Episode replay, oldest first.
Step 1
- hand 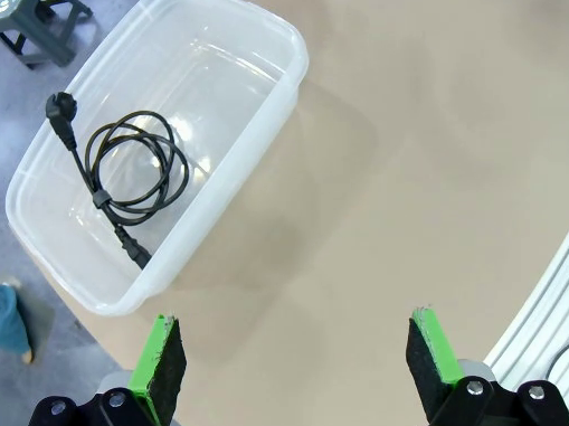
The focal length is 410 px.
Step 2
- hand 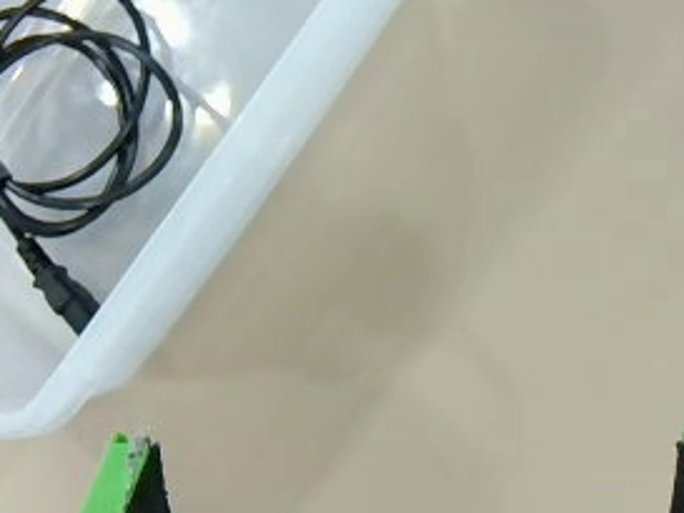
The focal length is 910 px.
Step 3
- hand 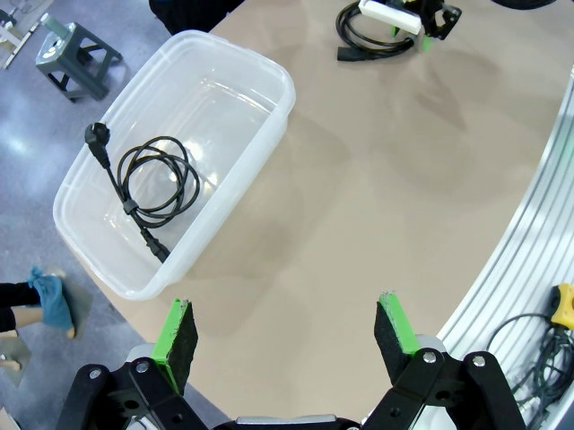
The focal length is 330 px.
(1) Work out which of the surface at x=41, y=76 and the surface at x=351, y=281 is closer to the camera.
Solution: The surface at x=351, y=281
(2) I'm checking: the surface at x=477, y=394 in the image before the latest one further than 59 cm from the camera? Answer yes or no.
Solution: No
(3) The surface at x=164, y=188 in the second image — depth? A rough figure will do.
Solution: 47 cm
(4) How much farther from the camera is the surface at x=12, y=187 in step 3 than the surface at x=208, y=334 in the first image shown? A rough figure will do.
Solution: 116 cm
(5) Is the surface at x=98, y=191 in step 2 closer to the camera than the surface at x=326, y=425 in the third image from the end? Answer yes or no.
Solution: No
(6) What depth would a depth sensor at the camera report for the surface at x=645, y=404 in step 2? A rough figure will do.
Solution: 41 cm
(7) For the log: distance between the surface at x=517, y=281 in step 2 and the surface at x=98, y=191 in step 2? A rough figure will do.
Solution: 22 cm
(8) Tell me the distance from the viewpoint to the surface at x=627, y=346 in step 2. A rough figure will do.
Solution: 42 cm
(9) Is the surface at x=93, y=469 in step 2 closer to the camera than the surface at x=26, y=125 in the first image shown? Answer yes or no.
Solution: Yes
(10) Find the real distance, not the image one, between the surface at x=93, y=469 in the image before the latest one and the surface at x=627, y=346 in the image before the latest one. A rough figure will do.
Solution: 28 cm
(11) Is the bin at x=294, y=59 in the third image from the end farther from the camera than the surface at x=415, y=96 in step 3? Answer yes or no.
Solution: No
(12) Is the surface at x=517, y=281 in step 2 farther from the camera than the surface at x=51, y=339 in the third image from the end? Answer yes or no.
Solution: No
